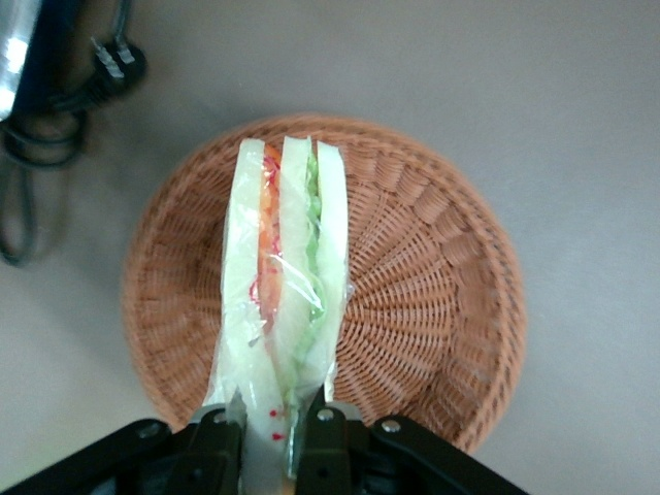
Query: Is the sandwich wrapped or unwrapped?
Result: The sandwich is wrapped in clear plastic.
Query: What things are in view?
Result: A wrapped sandwich, a round woven basket, a black cable with a plug, part of a dark and shiny object, and a black gripper on a grey surface.
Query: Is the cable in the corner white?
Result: No, the cable in the corner is black.
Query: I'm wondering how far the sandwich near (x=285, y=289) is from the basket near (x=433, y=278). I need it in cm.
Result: 20.3 cm.
